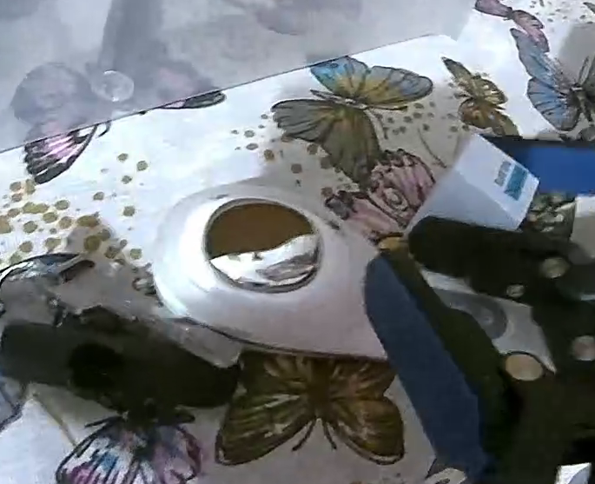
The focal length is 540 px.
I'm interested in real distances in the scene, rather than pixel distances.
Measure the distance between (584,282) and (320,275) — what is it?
0.068m

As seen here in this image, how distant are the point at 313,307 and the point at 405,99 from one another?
0.122 meters

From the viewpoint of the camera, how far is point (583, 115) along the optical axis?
25.2 centimetres

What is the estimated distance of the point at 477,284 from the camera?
0.481 feet

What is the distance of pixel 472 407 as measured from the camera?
0.260ft

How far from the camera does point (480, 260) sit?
0.146 meters

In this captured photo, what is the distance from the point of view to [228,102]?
19.8cm

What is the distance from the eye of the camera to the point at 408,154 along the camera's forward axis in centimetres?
20.7

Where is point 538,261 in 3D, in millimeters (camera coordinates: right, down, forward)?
(65, 8, 134)

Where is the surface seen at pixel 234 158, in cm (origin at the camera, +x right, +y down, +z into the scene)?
(-2.2, -2.9, 18.4)

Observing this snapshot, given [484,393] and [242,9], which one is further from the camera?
[242,9]

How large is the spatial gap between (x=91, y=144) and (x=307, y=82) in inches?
3.65

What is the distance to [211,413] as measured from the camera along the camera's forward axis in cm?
14.2

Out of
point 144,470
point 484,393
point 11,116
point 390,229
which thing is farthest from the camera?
point 390,229

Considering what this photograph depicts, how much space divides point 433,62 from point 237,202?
14.7cm

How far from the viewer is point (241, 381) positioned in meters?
0.148

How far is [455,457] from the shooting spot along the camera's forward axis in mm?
81

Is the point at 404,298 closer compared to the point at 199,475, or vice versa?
the point at 404,298

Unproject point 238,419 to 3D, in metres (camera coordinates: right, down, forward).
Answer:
(-0.014, 0.050, 0.143)

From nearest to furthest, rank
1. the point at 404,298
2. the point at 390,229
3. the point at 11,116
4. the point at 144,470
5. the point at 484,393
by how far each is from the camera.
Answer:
the point at 484,393 → the point at 404,298 → the point at 144,470 → the point at 11,116 → the point at 390,229

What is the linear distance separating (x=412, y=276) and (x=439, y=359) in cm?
2.3

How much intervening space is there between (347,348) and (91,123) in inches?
4.54
